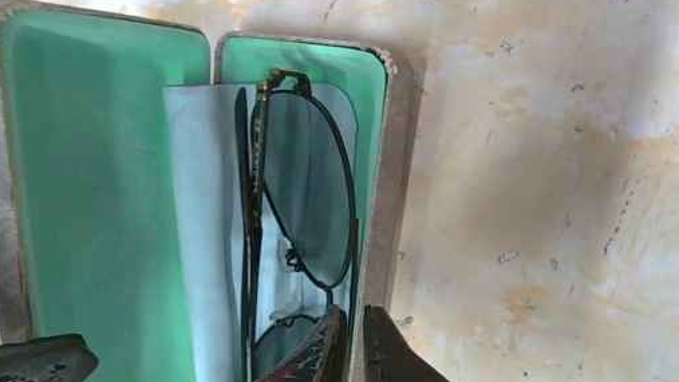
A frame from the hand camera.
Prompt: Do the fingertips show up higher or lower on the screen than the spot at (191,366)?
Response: higher

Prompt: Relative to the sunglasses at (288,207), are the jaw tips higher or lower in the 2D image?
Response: lower

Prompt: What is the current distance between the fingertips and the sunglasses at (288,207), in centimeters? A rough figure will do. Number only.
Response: 5

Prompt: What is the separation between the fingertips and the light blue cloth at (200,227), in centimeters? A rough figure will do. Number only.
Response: 6

